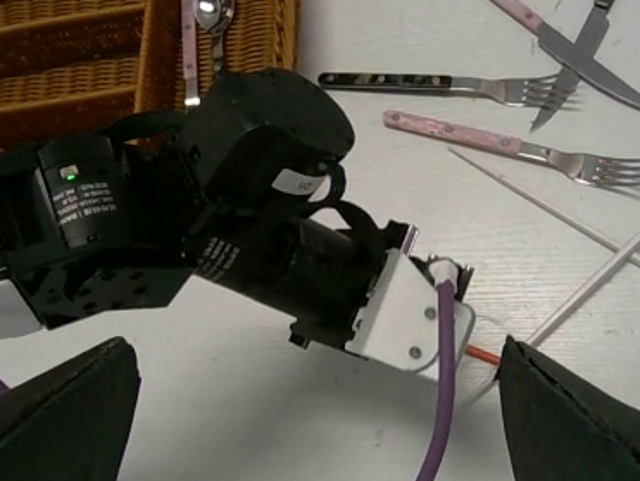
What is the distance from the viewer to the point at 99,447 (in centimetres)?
12.5

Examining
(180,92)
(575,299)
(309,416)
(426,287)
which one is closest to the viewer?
(426,287)

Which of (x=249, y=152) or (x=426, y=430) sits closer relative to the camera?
(x=249, y=152)

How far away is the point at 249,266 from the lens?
352 mm

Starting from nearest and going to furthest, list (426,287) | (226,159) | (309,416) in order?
(226,159) < (426,287) < (309,416)

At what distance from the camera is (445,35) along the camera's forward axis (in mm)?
577

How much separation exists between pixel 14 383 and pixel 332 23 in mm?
419

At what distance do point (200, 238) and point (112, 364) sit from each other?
193 millimetres

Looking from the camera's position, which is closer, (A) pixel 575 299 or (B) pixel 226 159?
(B) pixel 226 159

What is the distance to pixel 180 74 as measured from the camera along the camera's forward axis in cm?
62.8

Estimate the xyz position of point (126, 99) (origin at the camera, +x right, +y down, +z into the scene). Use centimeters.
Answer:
(-16.4, -12.0, 58.7)

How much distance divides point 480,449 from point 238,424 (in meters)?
0.180

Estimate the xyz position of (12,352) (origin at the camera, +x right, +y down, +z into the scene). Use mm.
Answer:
(-266, 98, 588)

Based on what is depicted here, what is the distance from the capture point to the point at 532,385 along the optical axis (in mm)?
120

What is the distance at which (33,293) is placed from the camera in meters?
0.294

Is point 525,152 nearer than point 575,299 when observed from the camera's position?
No

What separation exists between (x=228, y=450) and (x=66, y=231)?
0.270 m

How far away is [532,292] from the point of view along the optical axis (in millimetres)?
478

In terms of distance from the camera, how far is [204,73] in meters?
0.620

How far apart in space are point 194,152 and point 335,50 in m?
0.321

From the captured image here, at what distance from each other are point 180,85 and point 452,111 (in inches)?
9.78

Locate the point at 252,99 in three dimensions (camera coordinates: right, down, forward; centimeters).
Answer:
(-2.9, -6.1, 30.1)

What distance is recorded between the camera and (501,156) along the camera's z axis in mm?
523
